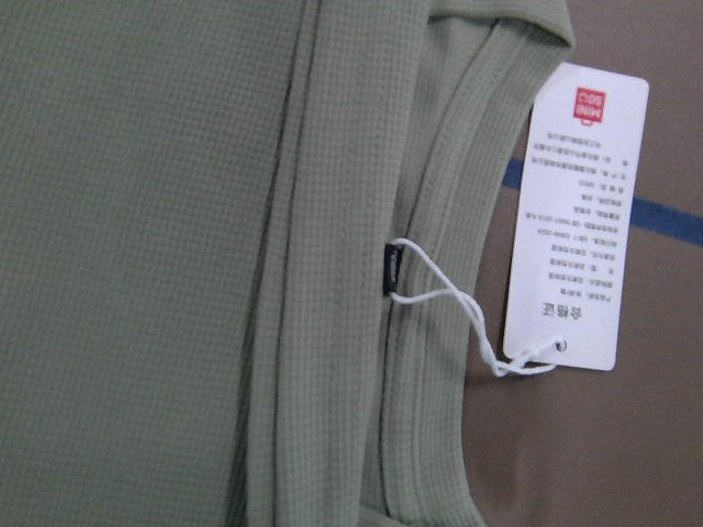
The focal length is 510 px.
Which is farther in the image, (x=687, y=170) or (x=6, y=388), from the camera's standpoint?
(x=687, y=170)

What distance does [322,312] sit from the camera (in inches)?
5.95

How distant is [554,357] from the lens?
16.7cm

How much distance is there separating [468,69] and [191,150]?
0.295 ft

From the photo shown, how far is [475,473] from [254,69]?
0.472 ft

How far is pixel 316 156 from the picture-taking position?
0.152m

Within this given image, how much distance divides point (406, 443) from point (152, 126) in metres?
0.121

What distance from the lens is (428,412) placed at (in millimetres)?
158

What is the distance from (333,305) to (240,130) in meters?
0.060

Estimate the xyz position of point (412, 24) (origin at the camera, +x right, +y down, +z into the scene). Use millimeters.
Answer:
(19, -74, 159)

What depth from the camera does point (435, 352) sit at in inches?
6.26

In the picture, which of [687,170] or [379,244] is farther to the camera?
[687,170]

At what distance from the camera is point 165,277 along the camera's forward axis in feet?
0.482

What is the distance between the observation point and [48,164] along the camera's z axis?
14.3 centimetres

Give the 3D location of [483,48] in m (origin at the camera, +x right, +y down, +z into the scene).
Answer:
(0.042, -0.068, 0.163)

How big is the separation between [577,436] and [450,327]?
2.27 inches

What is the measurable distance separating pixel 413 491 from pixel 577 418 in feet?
0.197

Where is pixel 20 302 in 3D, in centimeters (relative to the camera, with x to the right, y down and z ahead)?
(-9.2, 1.1, 14.0)

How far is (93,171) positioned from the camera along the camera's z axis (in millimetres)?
145

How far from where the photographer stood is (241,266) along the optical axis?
151mm

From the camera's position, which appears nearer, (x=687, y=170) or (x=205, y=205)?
(x=205, y=205)
